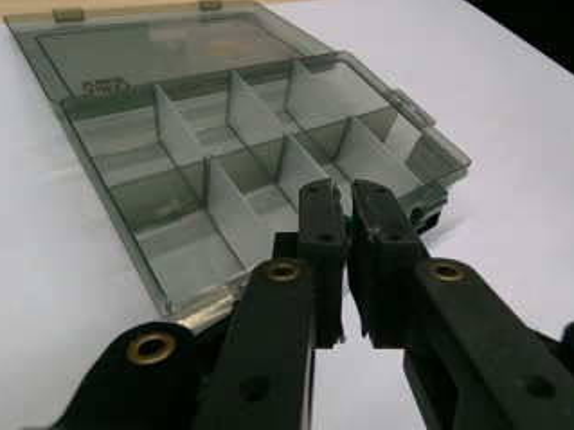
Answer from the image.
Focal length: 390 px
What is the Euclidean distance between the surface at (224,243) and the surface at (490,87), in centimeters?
33.7

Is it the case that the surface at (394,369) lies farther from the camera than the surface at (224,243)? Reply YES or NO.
NO

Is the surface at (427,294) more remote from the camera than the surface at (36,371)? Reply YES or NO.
NO

